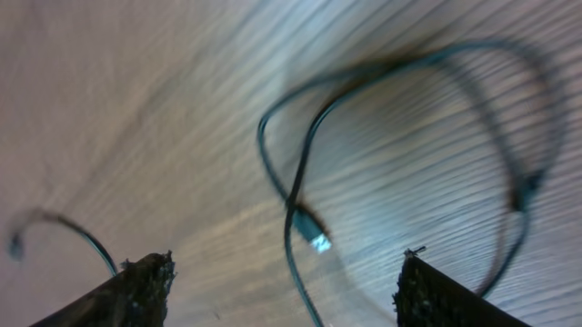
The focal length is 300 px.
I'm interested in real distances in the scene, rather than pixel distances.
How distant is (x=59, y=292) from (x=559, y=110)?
499 mm

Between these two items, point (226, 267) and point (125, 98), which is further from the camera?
point (226, 267)

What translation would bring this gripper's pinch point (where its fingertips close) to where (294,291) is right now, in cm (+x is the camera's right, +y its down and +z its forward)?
(0.6, 8.4, 17.5)

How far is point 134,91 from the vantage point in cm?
22.3

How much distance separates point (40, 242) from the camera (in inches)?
12.44

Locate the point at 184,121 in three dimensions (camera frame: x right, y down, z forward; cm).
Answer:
(-7.9, -3.1, 22.4)

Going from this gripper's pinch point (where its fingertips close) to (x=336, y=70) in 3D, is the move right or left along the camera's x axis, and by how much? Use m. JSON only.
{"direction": "right", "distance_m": 0.031}

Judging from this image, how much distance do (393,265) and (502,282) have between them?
0.081m

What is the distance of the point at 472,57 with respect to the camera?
170 mm

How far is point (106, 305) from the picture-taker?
0.061 m

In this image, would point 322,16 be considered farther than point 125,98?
No

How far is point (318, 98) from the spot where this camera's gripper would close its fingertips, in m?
0.130

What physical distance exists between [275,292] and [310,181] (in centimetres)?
12.4

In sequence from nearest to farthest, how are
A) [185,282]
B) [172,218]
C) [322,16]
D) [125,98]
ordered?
[322,16], [125,98], [172,218], [185,282]

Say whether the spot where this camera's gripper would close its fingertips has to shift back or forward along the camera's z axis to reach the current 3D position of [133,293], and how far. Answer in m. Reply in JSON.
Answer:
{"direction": "back", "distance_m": 0.024}

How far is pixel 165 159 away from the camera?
9.50 inches

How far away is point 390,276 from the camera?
0.794 feet

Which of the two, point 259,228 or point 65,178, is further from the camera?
point 65,178

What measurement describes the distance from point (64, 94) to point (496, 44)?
308 mm

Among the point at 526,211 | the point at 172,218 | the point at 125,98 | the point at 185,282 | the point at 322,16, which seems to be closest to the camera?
the point at 322,16

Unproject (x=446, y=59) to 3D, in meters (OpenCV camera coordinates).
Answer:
(0.094, -0.061, 0.173)

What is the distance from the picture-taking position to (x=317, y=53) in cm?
18.6

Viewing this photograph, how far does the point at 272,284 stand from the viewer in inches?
10.71

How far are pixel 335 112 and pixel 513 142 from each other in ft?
0.371

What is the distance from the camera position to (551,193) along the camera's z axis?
19.1cm

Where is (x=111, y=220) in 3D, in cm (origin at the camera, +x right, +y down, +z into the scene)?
(-17.0, 5.6, 28.1)

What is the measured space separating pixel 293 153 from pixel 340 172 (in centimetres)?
3.7
